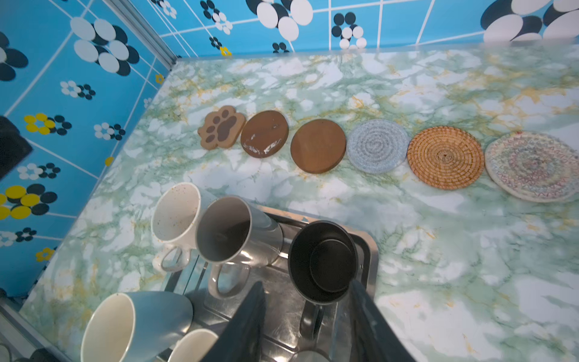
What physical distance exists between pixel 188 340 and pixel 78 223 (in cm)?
49.2

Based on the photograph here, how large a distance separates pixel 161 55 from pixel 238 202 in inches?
28.16

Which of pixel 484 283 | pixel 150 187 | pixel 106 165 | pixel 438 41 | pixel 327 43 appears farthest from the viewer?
pixel 106 165

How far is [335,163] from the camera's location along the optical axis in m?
0.367

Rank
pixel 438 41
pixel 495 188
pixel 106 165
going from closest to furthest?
pixel 495 188, pixel 438 41, pixel 106 165

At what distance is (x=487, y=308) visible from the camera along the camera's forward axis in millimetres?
246

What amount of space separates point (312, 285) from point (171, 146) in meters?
0.474

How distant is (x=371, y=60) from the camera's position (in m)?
0.452

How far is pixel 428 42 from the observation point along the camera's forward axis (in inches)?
17.70

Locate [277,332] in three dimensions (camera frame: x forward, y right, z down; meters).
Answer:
(0.295, -0.042, 0.214)

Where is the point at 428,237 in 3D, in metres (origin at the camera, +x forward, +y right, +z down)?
(0.291, 0.176, 0.083)

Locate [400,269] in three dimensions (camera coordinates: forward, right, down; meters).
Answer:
(0.285, 0.133, 0.124)

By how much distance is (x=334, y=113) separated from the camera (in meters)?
0.420

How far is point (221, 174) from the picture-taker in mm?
437

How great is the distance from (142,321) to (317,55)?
0.565 metres

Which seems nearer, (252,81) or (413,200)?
(413,200)

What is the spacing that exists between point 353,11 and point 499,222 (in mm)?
460

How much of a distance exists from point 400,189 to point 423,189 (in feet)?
0.112

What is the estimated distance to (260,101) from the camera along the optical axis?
0.493 meters

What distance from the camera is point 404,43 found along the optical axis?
466mm

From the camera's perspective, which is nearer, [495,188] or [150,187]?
[495,188]

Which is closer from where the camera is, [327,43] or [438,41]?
[438,41]

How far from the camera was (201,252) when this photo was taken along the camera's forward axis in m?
0.246
